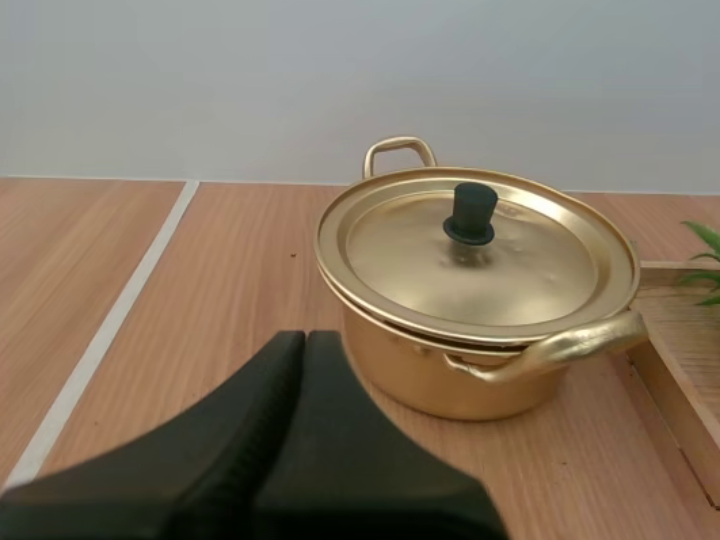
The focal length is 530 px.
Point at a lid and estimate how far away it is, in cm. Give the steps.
Pixel: (471, 257)
Edges: (318, 234), (638, 279)
Apparent span = √((638 - 318)² + (279 - 234)²) = 323 px
Physical span ≈ 16.3 cm
Depth = focal length · physical span / apparent span = 530 · 16.3 / 323 = 26.7 cm
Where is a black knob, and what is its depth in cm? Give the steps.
Pixel: (468, 227)
Edges: (464, 243), (483, 185)
Apparent span = √((483 - 464)² + (243 - 185)²) = 61 px
Physical span ≈ 3.2 cm
Depth = focal length · physical span / apparent span = 530 · 3.2 / 61 = 27.8 cm
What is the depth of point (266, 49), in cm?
43.1
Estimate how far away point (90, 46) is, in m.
0.428
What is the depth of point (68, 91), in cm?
44.8
